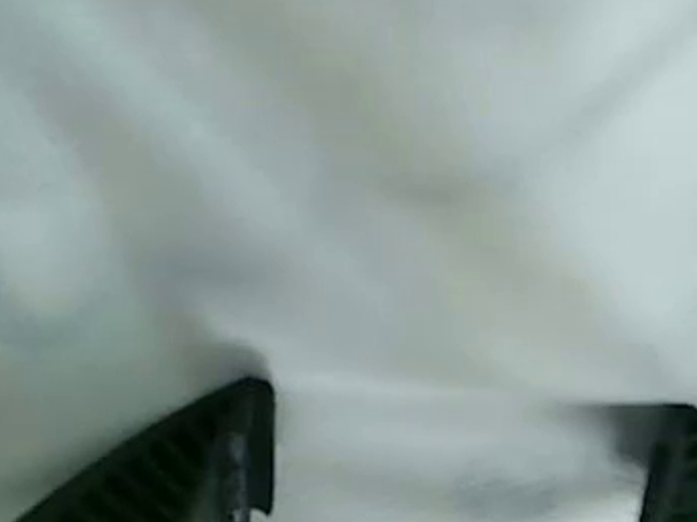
<question>What's the camera's distance to the surface at <185, 325>?</question>
<answer>4.8 inches.</answer>
<question>How far from the camera would you say the surface at <448, 157> is?</question>
<answer>4.5 inches.</answer>
<question>What's the distance from my viewpoint to the surface at <677, 330>?</question>
<answer>4.9 inches.</answer>
<question>What distance separates the surface at <478, 141> from the camera?</question>
<answer>4.5 inches.</answer>
